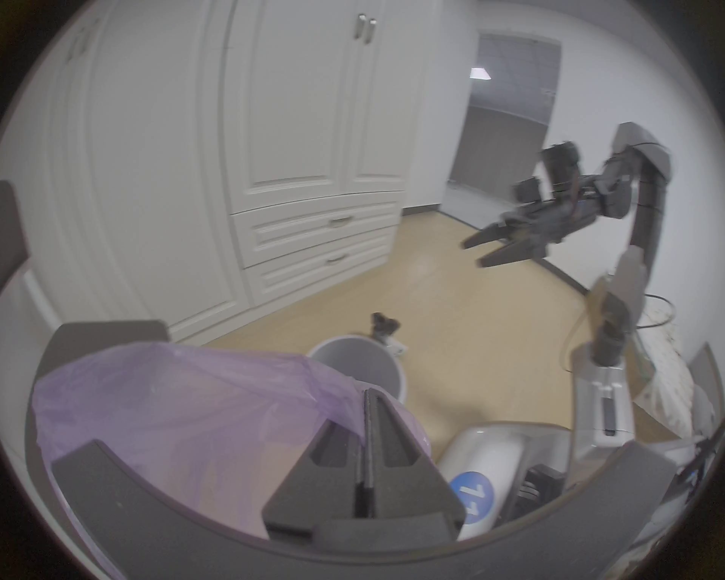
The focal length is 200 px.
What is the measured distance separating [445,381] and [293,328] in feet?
2.012

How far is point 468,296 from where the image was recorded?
3.452 feet

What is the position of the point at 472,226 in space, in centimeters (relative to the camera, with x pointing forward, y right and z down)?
(219.5, 139.0, -81.9)

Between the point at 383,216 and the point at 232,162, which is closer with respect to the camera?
the point at 232,162

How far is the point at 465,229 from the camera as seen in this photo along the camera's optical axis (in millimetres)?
2023

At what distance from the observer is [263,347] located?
0.663 metres

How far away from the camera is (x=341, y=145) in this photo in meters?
0.558

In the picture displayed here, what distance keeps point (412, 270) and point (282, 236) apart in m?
0.813

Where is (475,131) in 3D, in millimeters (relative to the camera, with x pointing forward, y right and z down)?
(4301, 3386, -4793)

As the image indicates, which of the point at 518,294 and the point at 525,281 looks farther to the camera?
the point at 525,281

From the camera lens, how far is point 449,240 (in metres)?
1.678

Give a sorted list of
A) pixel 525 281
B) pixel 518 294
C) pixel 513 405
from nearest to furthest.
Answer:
pixel 513 405, pixel 518 294, pixel 525 281

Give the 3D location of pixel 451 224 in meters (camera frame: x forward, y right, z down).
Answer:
(2.075, 1.022, -0.773)

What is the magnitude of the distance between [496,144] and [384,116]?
6285 millimetres

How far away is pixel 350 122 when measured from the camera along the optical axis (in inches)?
20.50

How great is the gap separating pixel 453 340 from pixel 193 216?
1.018 m

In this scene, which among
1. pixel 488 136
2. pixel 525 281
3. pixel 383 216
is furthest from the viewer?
pixel 488 136

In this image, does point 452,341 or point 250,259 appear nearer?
point 250,259

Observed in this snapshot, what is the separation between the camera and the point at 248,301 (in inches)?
26.19

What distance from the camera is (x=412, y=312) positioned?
0.900 metres

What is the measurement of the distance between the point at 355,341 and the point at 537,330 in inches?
44.29

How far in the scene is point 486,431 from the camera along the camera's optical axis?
0.997 ft

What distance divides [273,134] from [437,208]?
8.122 feet
